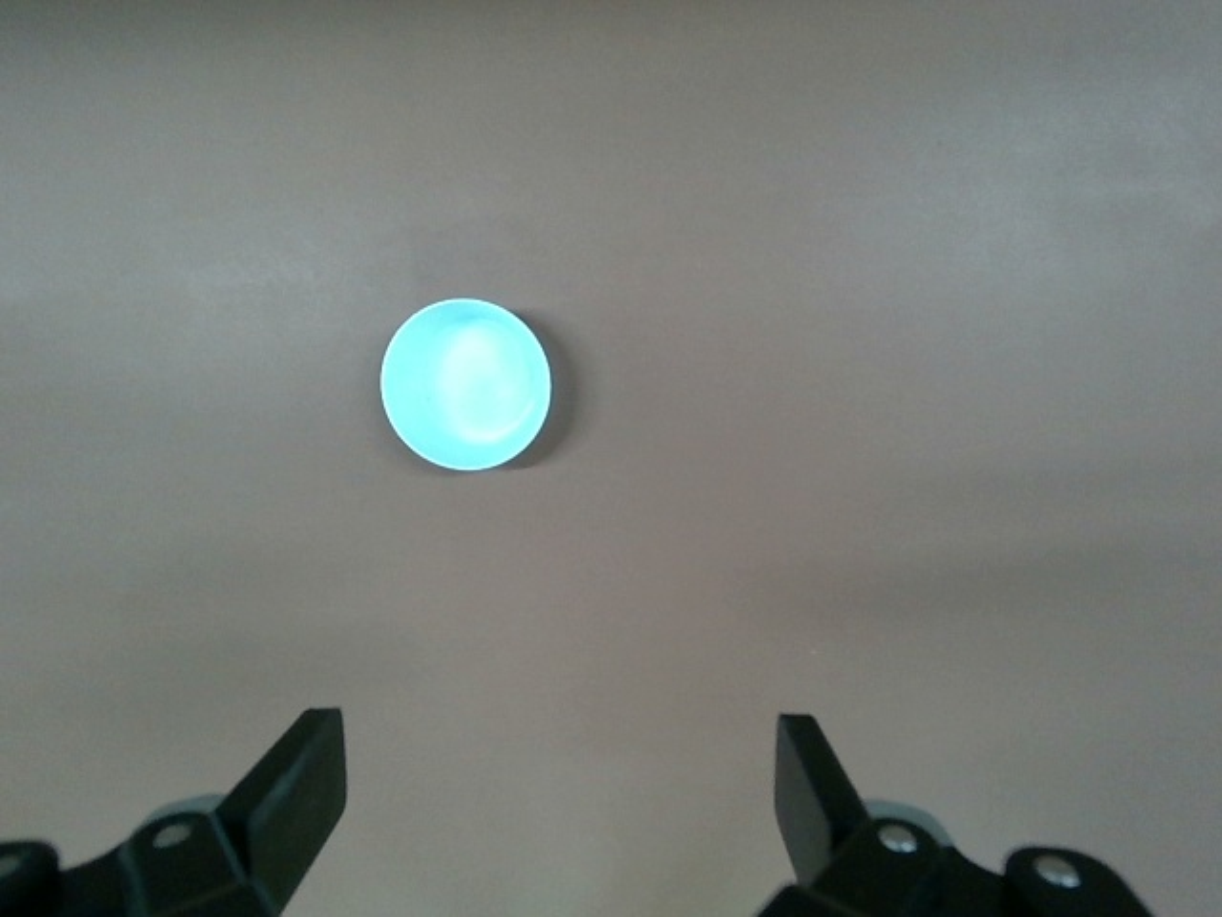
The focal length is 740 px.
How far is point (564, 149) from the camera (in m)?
0.53
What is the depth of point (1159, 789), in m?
0.59
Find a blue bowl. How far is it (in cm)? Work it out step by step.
Pixel: (464, 363)
Opposite edges: (405, 323), (525, 444)
Size in pixels = √((525 - 405)² + (444 - 323)²) = 170 px
Real size ≈ 12.1 cm
Distance = focal length · real size / size in pixels = 740 · 12.1 / 170 = 52.7 cm
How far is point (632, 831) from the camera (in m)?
0.62
